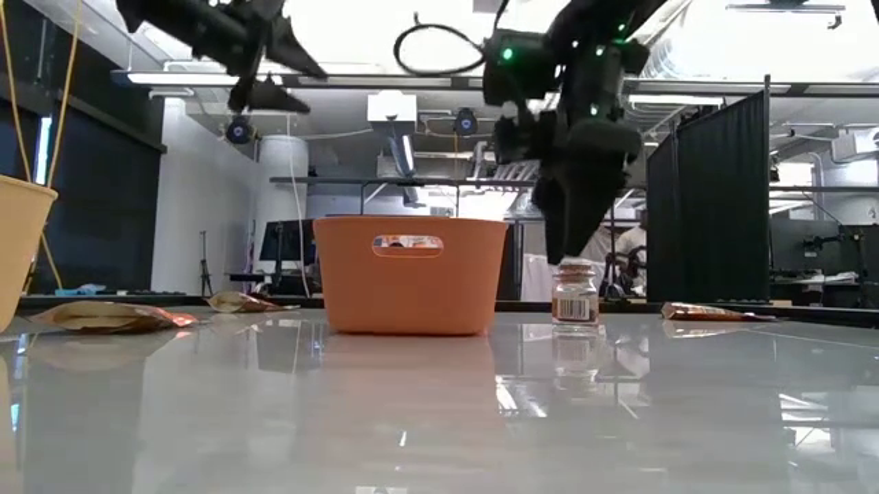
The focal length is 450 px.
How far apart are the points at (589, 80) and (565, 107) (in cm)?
3.4
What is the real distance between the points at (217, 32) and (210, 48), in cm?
2.1
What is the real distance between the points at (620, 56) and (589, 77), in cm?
3.8
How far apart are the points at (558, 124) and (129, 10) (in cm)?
46.7
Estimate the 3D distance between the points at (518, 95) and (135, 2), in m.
0.42
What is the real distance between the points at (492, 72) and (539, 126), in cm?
8.7
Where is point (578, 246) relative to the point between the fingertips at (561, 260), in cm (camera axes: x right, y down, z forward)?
0.4, -1.3, -3.9
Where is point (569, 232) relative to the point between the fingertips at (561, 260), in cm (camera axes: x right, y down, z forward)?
-0.4, -2.4, -4.0
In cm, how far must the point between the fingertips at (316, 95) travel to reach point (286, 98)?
4.8
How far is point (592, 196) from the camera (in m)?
0.37
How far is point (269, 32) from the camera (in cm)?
49.5
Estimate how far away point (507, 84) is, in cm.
43.7
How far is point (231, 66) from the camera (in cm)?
53.4
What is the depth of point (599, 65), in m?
0.41
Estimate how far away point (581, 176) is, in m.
0.37
